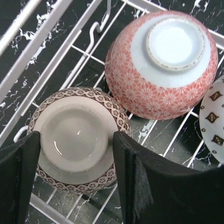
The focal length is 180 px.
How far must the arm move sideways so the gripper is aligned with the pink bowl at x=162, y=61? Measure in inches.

Right by 2.8 in.

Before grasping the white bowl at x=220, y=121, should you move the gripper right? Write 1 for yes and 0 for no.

1

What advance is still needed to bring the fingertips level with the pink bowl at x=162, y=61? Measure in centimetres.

4.5 cm.

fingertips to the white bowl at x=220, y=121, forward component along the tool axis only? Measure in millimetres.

18 mm.

